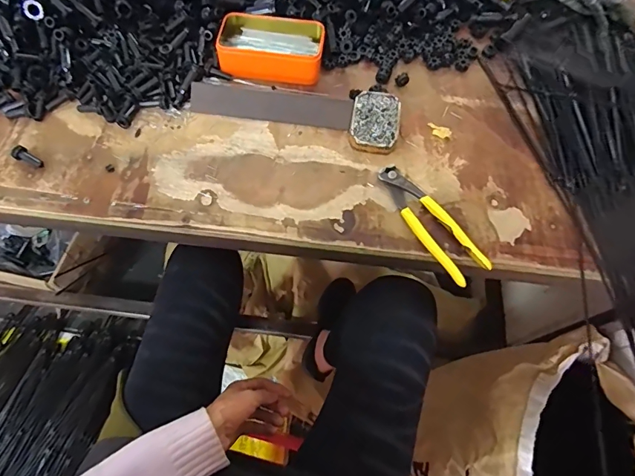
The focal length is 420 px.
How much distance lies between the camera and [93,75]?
546 millimetres

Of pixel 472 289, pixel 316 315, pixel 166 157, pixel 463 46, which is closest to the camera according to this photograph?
pixel 166 157

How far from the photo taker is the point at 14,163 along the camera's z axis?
1.650 feet

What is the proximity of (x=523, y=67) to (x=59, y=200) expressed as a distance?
25.19 inches

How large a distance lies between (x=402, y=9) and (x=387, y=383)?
0.523 m

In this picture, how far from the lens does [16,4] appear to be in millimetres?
525

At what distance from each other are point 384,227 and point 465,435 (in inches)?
14.21

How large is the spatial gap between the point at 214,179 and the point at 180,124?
99 mm

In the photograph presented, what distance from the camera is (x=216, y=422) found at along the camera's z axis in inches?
19.12

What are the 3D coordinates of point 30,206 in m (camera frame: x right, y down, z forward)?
(-0.350, -0.038, 0.483)

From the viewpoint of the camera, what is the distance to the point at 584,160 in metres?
0.529

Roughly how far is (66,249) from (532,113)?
1.005 meters

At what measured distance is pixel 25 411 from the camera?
954 millimetres

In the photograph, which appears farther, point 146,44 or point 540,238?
point 146,44

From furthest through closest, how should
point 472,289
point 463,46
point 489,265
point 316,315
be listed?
1. point 472,289
2. point 316,315
3. point 463,46
4. point 489,265

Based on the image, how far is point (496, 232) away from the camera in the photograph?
50.2 cm

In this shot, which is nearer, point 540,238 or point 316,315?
point 540,238

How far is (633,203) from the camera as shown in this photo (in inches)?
19.90

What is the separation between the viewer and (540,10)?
2.070ft

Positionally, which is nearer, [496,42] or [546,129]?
[546,129]

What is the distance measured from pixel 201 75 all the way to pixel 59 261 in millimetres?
675

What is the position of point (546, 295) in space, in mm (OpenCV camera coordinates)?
(461, 114, 878)

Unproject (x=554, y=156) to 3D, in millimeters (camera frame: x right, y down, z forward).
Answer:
(297, -104, 541)
